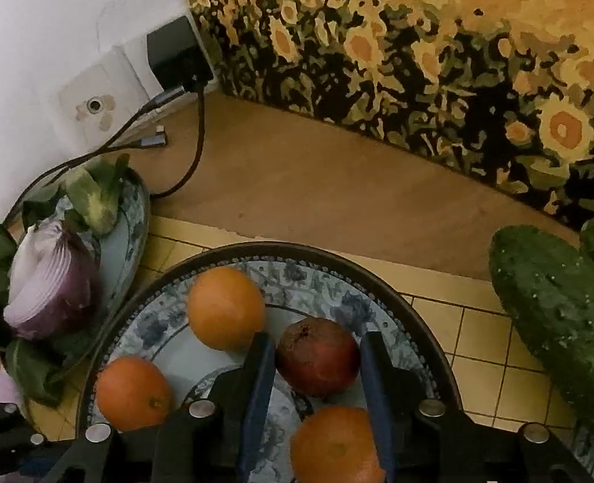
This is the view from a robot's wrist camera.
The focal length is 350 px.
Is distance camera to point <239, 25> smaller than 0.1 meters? No
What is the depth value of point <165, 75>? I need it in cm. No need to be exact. 22
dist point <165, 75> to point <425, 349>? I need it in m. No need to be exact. 0.24
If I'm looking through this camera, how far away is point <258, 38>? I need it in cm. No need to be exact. 21
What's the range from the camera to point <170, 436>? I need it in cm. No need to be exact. 7
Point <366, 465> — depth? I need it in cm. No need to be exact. 9
